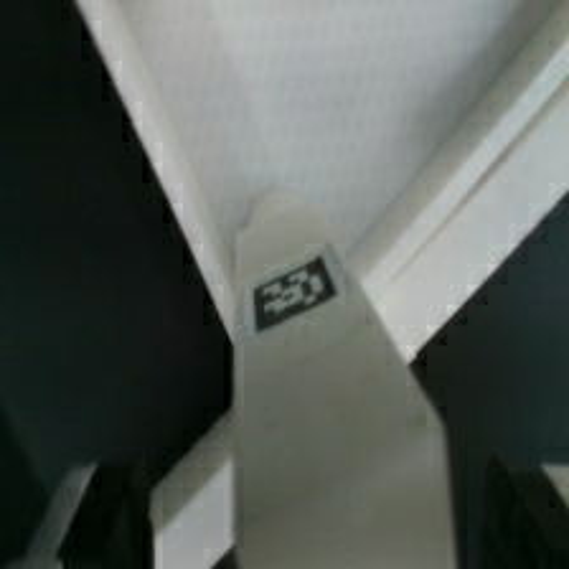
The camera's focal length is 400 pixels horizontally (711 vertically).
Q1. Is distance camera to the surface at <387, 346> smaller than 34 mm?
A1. No.

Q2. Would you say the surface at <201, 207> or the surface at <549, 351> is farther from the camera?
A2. The surface at <549, 351>.

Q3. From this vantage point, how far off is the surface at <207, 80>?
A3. Around 168 mm.

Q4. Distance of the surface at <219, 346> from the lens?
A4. Around 187 mm.

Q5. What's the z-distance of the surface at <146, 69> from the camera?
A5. Around 158 mm.

